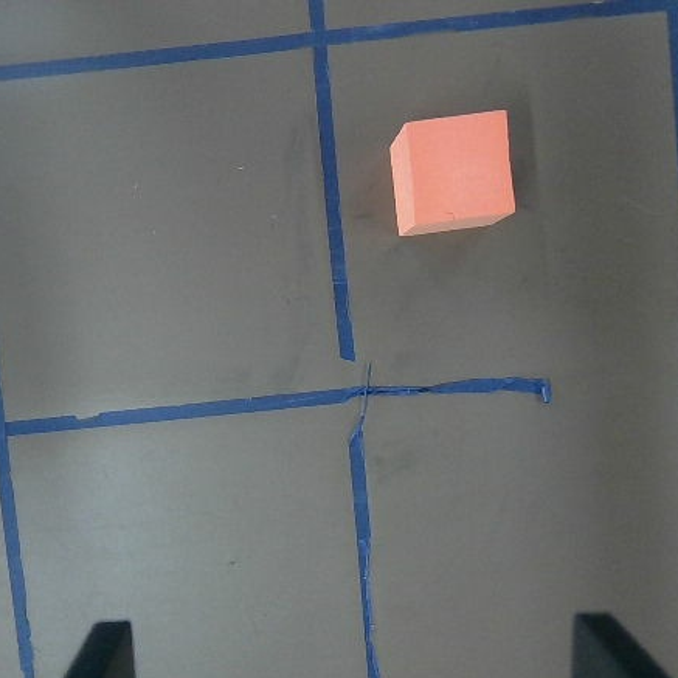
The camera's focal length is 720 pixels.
For alignment with the orange block seen at 452,171, what lateral step should the arm take?
Right: 7.9 cm
Using the camera on the wrist, should the hand be nudged up or down to point right at the orange block seen at 452,171?
Up
